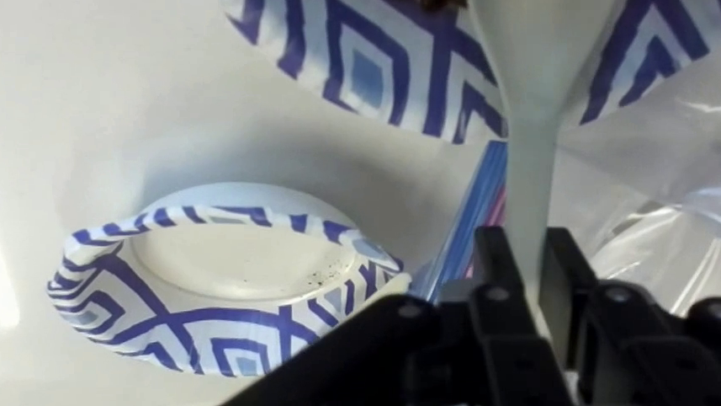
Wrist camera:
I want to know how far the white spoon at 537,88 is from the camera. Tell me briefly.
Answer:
The depth at the white spoon at 537,88 is 15.3 cm.
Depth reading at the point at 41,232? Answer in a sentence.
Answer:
The range from the camera to the point at 41,232 is 27.8 cm.
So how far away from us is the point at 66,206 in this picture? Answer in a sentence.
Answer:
The estimated depth of the point at 66,206 from the camera is 26.4 cm.
